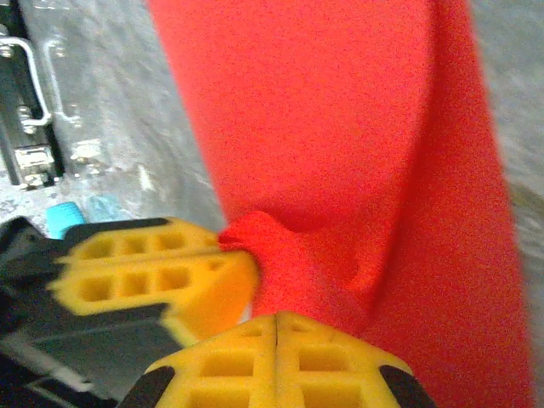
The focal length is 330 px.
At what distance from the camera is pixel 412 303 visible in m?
0.077

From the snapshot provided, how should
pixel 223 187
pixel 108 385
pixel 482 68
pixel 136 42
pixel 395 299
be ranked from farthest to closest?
1. pixel 136 42
2. pixel 223 187
3. pixel 108 385
4. pixel 395 299
5. pixel 482 68

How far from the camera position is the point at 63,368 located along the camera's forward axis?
0.100m

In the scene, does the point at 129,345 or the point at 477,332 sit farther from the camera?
the point at 129,345

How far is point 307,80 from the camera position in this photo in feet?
0.278

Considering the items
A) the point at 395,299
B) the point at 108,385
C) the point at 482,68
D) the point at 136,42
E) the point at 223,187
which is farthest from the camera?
the point at 136,42

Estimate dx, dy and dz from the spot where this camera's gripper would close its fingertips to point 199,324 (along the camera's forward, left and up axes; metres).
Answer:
(0.009, 0.024, -0.001)

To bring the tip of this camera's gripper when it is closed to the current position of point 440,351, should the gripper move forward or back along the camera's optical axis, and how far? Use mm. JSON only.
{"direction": "back", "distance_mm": 19}

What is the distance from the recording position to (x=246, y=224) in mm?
117

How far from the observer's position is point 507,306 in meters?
0.062

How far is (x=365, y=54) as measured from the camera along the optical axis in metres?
0.070

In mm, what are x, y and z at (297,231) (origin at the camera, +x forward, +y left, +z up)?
(104, -7, -9)

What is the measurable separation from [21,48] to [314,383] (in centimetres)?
52.0

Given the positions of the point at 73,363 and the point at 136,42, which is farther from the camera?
the point at 136,42

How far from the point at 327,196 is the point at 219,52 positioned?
0.062 metres

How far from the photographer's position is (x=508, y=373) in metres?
0.065

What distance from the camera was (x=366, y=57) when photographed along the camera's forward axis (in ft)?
0.230

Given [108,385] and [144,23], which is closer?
[108,385]

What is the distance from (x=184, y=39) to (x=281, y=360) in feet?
0.387

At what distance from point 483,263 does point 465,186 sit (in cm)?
1.5

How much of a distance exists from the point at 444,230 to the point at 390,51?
38 millimetres

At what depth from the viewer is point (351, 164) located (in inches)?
3.19

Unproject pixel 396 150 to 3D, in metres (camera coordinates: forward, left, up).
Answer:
(0.071, -0.026, 0.012)

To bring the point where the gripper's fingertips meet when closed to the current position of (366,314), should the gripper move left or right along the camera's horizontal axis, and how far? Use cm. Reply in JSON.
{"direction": "right", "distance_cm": 2.3}

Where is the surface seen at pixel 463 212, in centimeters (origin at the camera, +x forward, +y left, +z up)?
(6.3, -3.7, -0.2)

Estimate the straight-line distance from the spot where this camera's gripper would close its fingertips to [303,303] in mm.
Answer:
16
